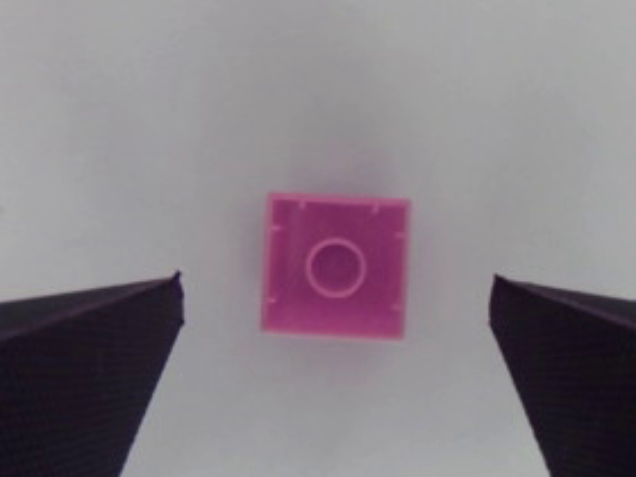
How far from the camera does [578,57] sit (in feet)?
0.424

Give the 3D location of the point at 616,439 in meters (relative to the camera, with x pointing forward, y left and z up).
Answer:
(0.061, -0.041, -0.030)

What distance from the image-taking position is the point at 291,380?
0.137 m

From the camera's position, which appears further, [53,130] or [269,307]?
[53,130]

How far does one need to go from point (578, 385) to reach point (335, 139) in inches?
3.46

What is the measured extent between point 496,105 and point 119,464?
124 mm

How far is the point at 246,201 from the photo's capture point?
0.448 ft

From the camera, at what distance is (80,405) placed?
0.227 ft

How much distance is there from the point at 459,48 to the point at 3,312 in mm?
125

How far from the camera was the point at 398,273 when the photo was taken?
0.371 ft

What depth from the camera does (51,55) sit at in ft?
0.456

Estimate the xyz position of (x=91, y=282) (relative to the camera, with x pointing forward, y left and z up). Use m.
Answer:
(0.140, 0.065, -0.015)

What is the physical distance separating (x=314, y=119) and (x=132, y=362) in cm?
7.9

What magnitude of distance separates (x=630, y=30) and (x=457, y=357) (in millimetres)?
111

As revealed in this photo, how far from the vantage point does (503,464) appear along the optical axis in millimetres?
134

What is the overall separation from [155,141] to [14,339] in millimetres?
93

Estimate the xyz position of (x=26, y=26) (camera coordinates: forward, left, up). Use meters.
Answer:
(0.139, 0.097, 0.065)

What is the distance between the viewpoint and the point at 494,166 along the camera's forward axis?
0.433ft

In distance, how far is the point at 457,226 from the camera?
0.133m
